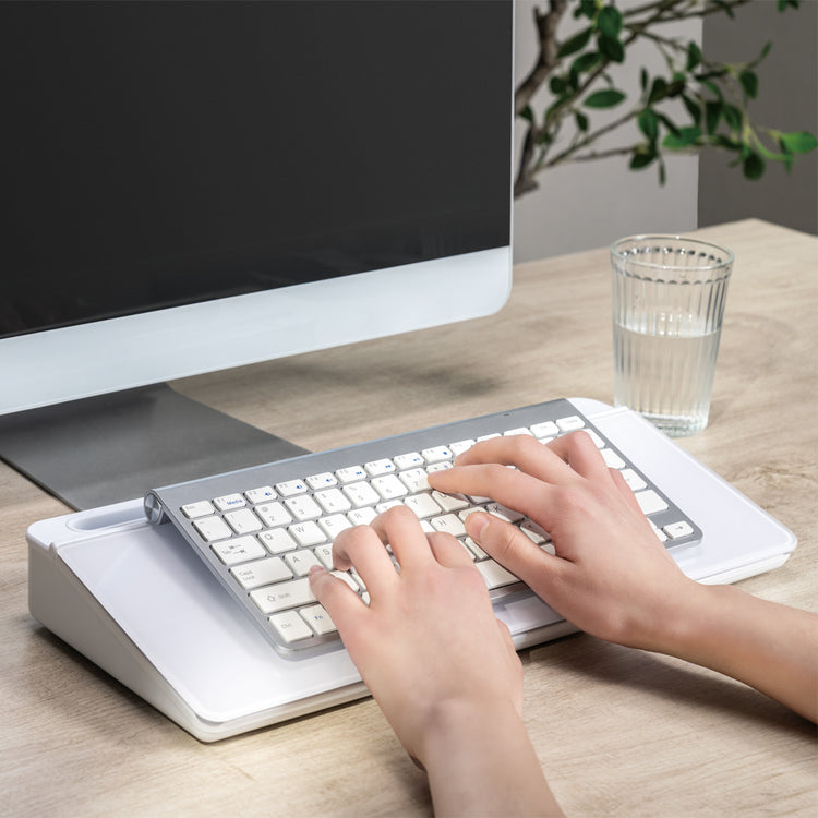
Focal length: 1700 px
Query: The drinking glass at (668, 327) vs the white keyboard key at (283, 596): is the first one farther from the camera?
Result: Yep
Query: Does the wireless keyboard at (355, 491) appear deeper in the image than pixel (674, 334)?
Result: Nope
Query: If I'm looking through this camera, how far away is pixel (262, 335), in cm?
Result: About 103.3 cm
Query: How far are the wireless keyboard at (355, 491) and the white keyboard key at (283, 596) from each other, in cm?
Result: About 9.6 cm
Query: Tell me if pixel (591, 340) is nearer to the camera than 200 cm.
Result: Yep
